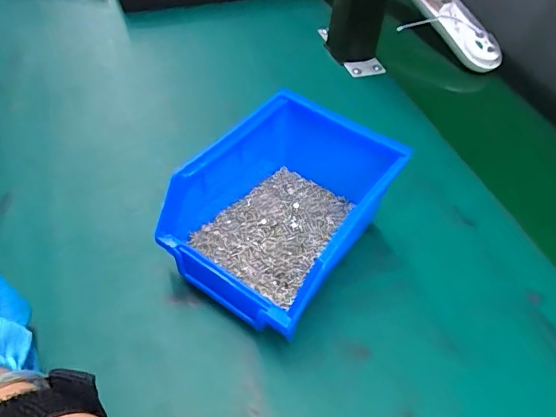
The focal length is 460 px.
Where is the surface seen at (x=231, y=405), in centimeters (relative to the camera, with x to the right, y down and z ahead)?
(-2.6, 11.3, 26.1)

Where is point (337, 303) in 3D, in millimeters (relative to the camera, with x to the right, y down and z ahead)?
(39, 63, 304)

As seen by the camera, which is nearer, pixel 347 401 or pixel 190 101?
pixel 347 401

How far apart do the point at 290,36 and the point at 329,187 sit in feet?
0.82

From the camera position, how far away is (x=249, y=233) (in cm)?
31.8

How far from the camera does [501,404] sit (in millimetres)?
263

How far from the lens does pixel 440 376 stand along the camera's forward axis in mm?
276

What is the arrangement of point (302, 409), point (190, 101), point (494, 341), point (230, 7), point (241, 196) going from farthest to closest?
point (230, 7) > point (190, 101) > point (241, 196) > point (494, 341) > point (302, 409)

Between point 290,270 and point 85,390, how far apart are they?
0.15 meters

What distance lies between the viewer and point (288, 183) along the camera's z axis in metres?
0.36

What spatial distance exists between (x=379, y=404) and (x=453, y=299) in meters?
0.09

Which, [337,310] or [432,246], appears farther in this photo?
[432,246]

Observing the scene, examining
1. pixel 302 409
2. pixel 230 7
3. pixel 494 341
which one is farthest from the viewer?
pixel 230 7

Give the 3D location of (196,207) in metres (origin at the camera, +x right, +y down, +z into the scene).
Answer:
(-0.054, -0.001, 0.304)

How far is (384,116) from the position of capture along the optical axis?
58.4 centimetres

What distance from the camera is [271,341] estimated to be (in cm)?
28.3

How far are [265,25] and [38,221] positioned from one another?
0.34 meters

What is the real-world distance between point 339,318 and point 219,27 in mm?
397

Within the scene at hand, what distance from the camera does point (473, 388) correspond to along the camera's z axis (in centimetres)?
27.0

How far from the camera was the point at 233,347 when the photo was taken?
281mm

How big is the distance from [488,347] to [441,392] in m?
0.04

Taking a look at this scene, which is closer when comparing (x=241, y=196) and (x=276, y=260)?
(x=276, y=260)

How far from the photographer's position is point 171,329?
0.29 m
